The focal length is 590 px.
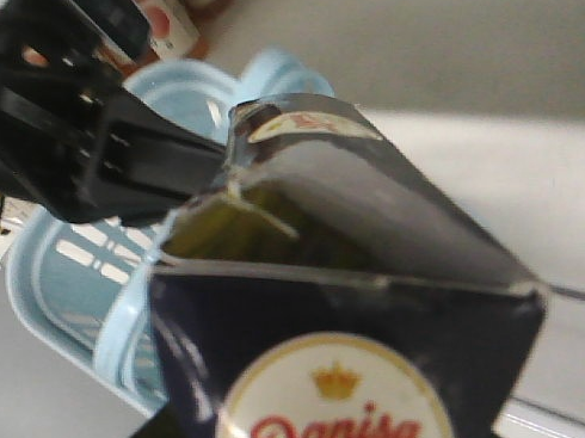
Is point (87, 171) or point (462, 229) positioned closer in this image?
point (462, 229)

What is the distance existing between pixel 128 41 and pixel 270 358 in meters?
0.262

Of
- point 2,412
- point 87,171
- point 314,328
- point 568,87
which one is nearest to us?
point 314,328

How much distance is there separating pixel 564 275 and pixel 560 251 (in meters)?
0.018

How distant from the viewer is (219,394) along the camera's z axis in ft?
0.209

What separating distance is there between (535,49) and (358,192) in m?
0.497

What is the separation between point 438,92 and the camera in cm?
54.4

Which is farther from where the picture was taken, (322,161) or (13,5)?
(13,5)

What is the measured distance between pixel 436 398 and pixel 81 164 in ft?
0.684

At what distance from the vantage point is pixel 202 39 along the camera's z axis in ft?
2.674

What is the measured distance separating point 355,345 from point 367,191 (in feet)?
0.094

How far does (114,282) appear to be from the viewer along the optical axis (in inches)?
16.08

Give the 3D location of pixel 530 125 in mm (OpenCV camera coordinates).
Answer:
(192, -75, 473)

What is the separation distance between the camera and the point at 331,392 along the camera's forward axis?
6.3 centimetres

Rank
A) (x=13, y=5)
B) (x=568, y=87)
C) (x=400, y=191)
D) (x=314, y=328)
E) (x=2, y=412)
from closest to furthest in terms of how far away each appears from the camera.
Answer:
(x=314, y=328), (x=400, y=191), (x=13, y=5), (x=568, y=87), (x=2, y=412)

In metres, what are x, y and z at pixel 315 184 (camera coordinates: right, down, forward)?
(0.003, -0.005, 0.084)

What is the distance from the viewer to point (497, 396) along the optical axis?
2.74 inches

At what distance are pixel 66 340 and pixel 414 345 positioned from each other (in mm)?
343

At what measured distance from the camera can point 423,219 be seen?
0.260ft

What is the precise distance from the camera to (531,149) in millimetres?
460

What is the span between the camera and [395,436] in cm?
6.3

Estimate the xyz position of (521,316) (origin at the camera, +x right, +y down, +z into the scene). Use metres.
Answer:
(0.026, 0.011, 0.068)

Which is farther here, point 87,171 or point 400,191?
point 87,171
